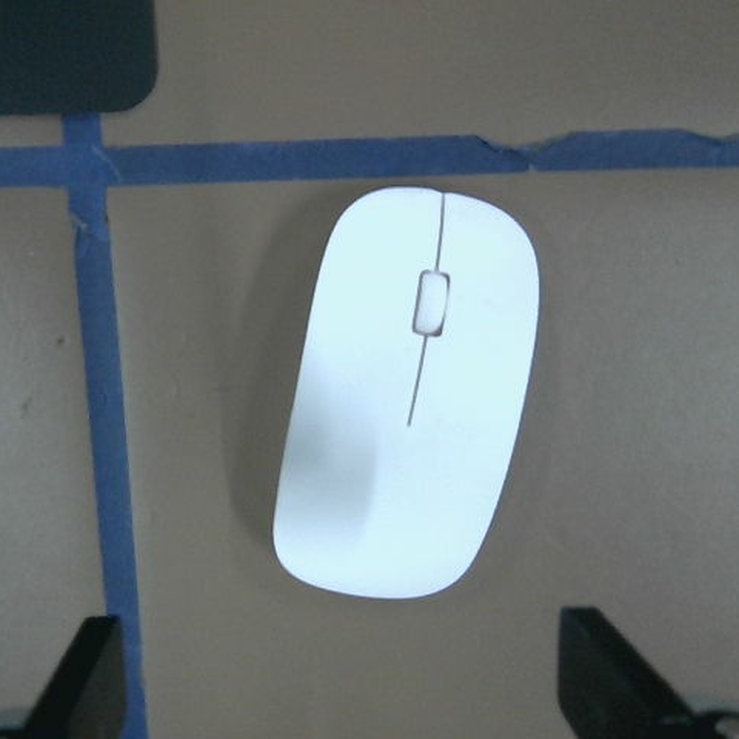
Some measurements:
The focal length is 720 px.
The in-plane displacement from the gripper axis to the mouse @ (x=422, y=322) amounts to 2.2 centimetres to the right and 6.7 centimetres up.
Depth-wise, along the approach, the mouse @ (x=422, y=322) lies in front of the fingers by 2.2 centimetres.
